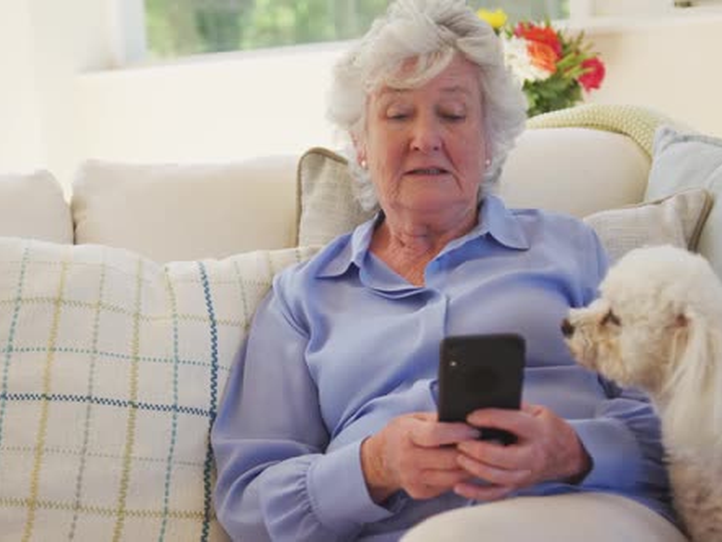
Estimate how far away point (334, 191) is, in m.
1.73
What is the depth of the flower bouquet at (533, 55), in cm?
257.4
